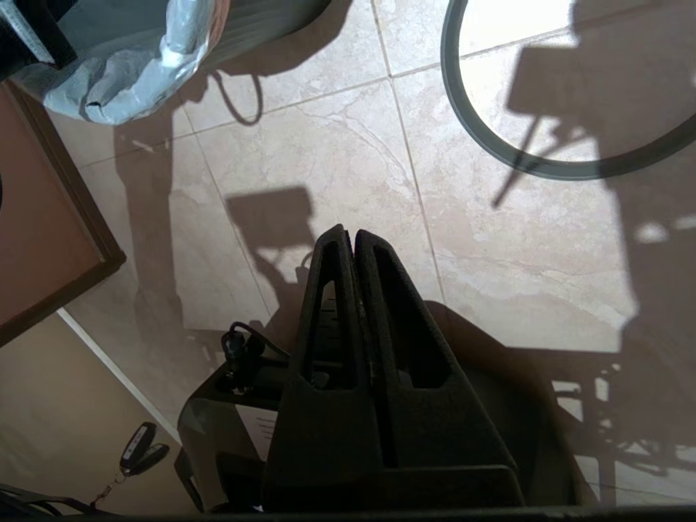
Let me know the depth of pixel (186, 266).
81.6 cm
depth from camera for pixel (199, 83)
61.8 cm
Under 40 cm from the camera, pixel (530, 267)?
nope
what depth is pixel (179, 380) at
102.1 cm
quick q: pixel (445, 157) under 30 cm from the cam?
nope
How far is pixel (225, 174) from where the picture was taken?
67.6 cm
Find the depth of pixel (541, 255).
54.8 cm
